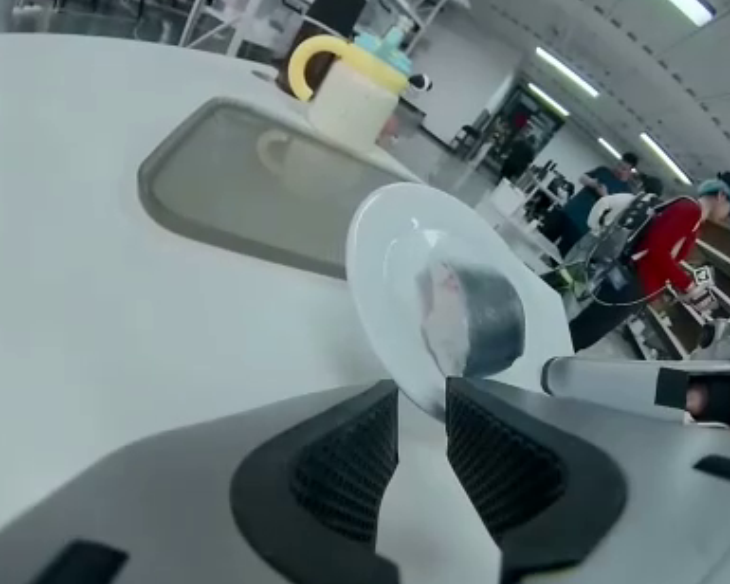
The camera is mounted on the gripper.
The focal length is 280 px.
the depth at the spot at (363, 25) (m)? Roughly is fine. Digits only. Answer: 1.80
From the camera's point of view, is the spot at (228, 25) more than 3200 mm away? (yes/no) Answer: No
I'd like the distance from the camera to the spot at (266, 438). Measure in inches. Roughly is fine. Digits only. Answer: 3
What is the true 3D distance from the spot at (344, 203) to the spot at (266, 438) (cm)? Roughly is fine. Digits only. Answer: 21
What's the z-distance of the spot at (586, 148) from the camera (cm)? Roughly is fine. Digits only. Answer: 327
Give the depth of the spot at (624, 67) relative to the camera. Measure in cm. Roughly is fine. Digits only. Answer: 187
